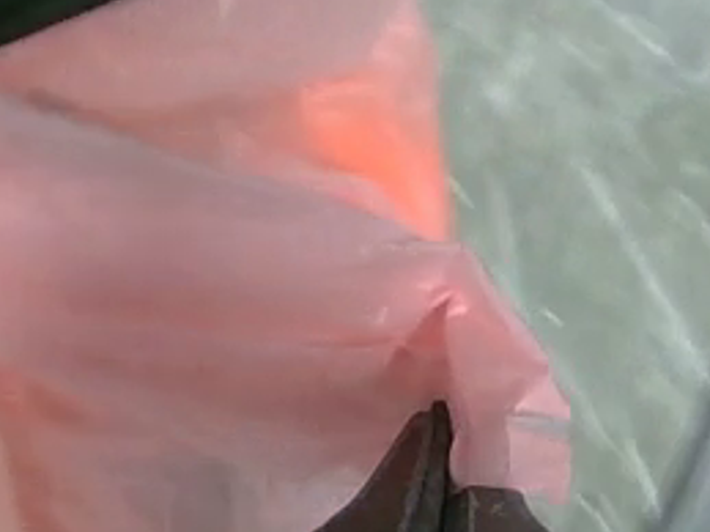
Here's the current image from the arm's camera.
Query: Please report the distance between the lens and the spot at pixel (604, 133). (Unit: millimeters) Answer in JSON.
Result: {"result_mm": 382}
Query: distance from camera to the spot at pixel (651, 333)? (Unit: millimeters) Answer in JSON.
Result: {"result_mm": 380}
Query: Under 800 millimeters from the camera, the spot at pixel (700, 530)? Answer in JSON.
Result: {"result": true}
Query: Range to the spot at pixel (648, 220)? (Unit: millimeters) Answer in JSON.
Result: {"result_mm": 385}
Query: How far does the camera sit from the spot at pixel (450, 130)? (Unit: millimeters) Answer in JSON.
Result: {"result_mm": 356}
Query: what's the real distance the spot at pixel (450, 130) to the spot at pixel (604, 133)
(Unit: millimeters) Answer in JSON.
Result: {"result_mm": 63}
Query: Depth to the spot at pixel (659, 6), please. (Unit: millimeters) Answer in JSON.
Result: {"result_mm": 399}
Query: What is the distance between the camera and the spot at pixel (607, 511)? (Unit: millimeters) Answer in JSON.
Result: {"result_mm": 363}
